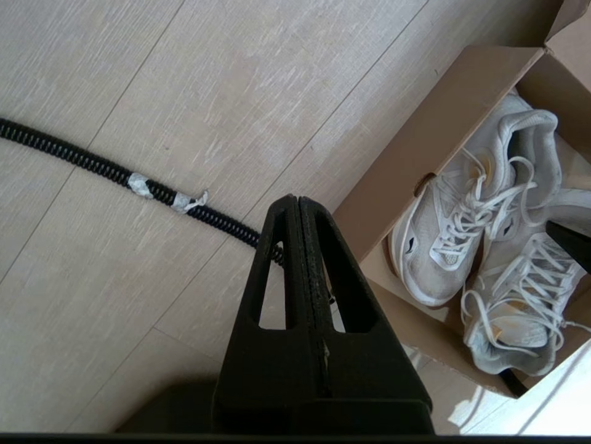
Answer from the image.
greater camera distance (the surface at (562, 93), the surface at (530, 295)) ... The surface at (530, 295).
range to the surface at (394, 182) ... 46.3 centimeters.
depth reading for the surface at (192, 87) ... 44.6 centimeters.
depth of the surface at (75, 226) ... 49.0 centimeters.
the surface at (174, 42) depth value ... 42.4 centimeters.
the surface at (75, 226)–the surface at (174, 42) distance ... 26.0 centimeters.
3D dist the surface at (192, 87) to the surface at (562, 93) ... 38.8 centimeters.
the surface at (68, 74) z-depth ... 41.8 centimeters.
